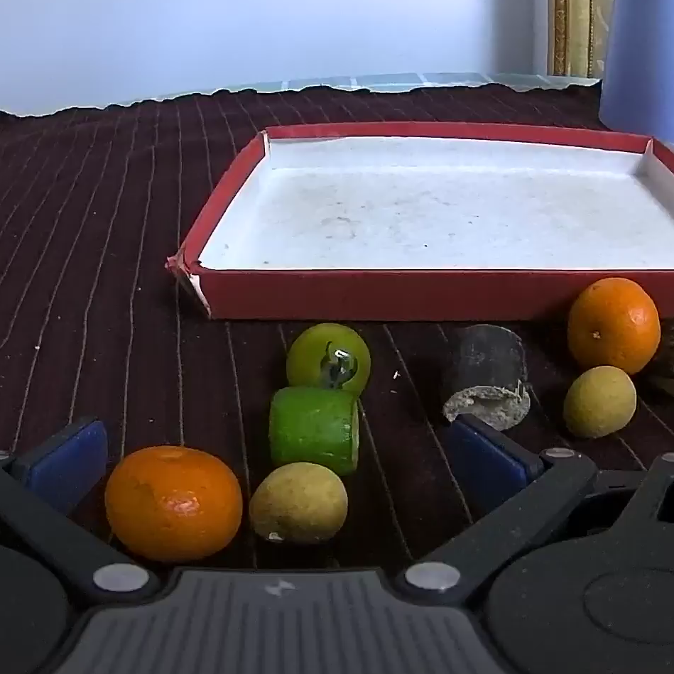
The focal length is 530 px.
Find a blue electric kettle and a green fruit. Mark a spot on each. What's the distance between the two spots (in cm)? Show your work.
Blue electric kettle: pixel (672, 85), depth ~ 37.2 cm
Green fruit: pixel (328, 354), depth ~ 19.4 cm
Gap across the image ~ 41.6 cm
Depth gap = 37.2 - 19.4 = 17.8 cm
Distance = sqrt(gap across the image**2 + depth gap**2) = sqrt(41.6**2 + 17.8**2) = 45.2 cm
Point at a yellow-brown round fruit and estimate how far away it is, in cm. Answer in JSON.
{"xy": [601, 403], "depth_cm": 16.7}
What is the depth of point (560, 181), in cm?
34.8
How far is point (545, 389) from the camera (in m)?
0.20
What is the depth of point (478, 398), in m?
0.18
